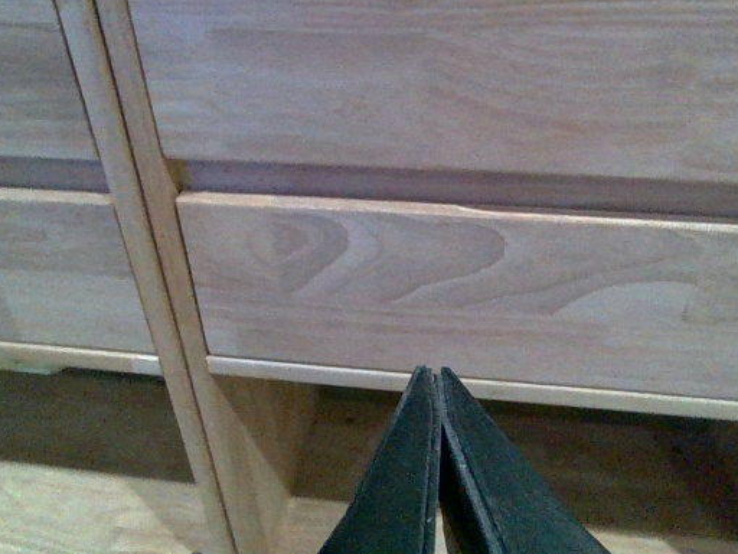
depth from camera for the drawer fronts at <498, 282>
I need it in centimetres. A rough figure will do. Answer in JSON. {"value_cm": 38}
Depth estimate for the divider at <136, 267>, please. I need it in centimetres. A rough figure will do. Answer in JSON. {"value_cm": 41}
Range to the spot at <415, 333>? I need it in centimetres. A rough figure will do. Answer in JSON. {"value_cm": 42}
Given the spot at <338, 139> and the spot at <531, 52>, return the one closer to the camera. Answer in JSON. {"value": "spot at <531, 52>"}
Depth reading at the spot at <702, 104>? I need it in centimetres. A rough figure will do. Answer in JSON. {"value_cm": 30}
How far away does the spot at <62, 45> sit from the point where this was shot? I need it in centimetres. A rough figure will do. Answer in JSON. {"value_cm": 33}
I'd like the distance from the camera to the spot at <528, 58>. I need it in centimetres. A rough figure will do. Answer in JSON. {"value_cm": 29}
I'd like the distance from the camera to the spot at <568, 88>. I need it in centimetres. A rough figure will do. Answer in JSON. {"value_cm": 30}
